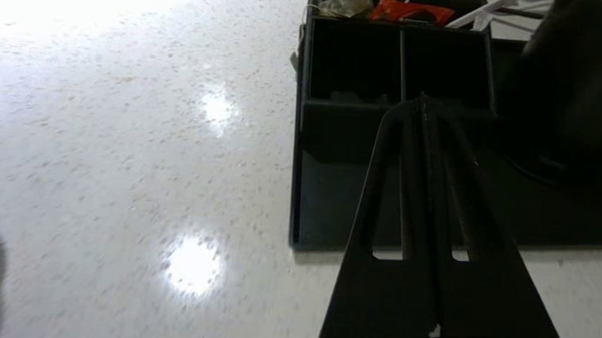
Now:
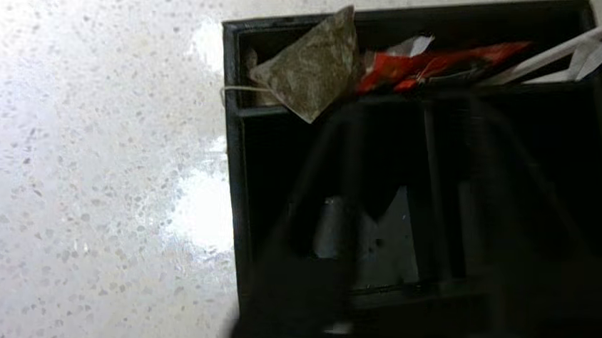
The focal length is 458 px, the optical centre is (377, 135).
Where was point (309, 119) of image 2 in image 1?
[348, 17]
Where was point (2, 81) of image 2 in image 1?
[159, 16]
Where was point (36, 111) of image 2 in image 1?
[177, 33]
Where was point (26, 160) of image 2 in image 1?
[170, 55]
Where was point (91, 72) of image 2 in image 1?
[211, 19]
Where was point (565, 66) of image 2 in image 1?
[471, 27]
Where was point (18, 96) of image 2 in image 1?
[167, 25]
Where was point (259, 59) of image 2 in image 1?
out of view
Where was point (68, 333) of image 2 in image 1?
[187, 135]
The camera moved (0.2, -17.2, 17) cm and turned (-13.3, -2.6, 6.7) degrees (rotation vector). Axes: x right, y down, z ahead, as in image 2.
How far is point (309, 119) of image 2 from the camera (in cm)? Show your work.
Same point in image 1: (348, 17)
Lens distortion: small
Corrected for the turn = (348, 17) rotated by (13.3, 2.6, -6.7) degrees = (346, -102)
Disparity in y = -102 − 119 = -221 px
Pixels from centre = -102 − 135 = -237 px
Depth = (focal length × move down − pixels from centre × move ahead) / disparity = (458 × (-17.2) − (-237) × 17) / (-221) = (-7877.6 − (-4029)) / (-221) = -3848.6 / (-221) = 17.4 cm
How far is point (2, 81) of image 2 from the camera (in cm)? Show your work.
Same point in image 1: (159, 16)
Lens distortion: small
Corrected for the turn = (159, 16) rotated by (13.3, 2.6, -6.7) degrees = (147, -75)
Disparity in y = -75 − 81 = -156 px
Pixels from centre = -75 − 135 = -210 px
Depth = (focal length × move down − pixels from centre × move ahead) / disparity = (458 × (-17.2) − (-210) × 17) / (-156) = (-7877.6 − (-3570)) / (-156) = -4307.6 / (-156) = 27.6 cm
